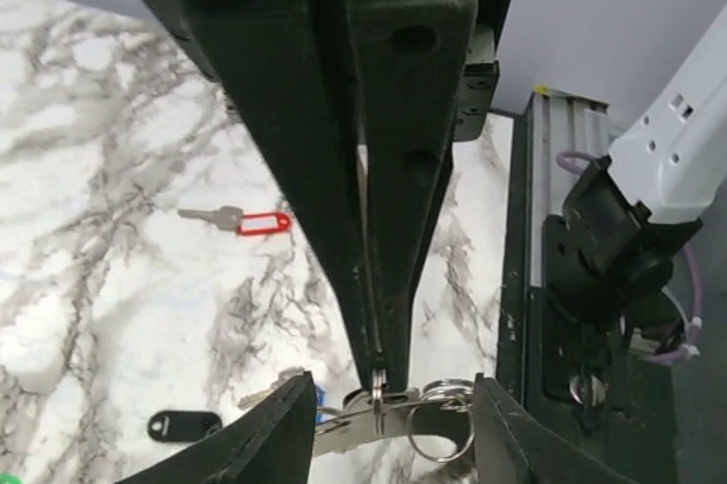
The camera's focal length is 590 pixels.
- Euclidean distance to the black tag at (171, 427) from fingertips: 11.5 inches
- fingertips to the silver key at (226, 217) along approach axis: 12.0 inches
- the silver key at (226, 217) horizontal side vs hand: Left
